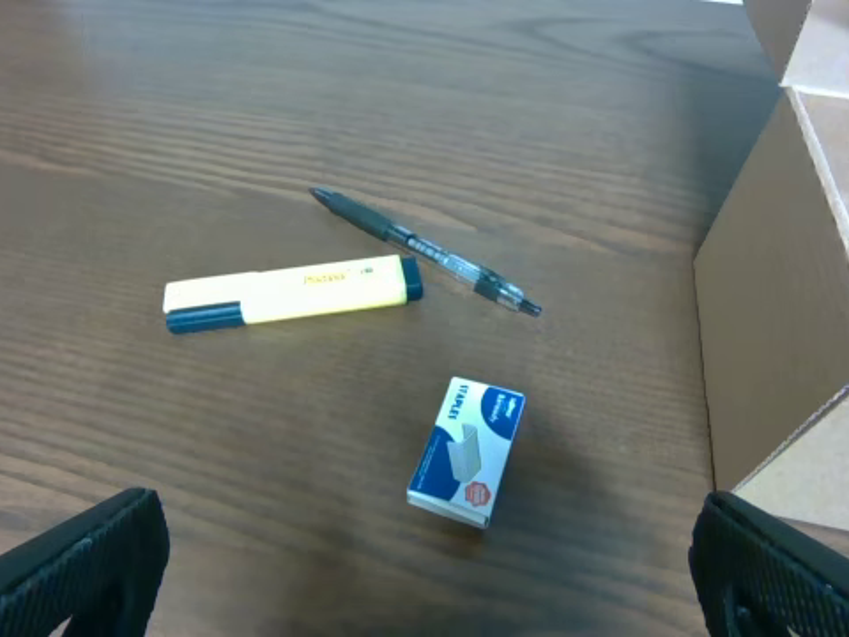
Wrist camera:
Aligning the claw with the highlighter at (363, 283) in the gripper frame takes 2.8 centimeters to the left and 3.1 centimeters down.
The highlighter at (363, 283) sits 18.1 centimeters from the gripper's fingertips.
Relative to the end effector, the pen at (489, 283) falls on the right.
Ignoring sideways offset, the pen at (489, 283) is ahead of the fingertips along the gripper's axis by 18.7 centimeters.
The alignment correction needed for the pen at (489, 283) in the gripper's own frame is 3.1 centimeters to the right and 3.5 centimeters down.
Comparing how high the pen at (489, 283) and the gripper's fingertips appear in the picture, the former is higher.
